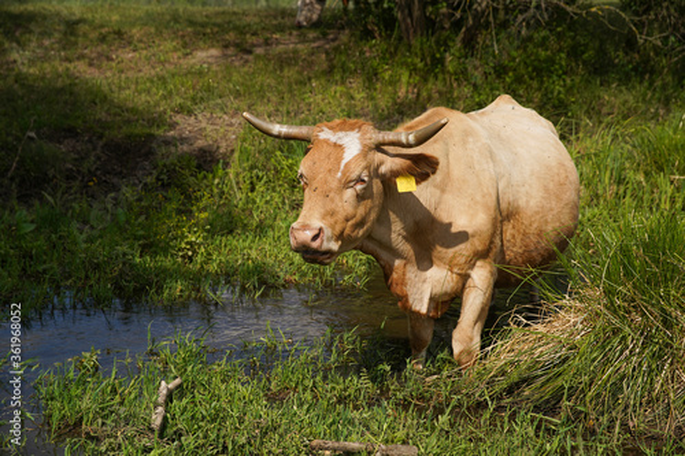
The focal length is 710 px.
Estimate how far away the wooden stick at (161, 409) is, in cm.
390.8
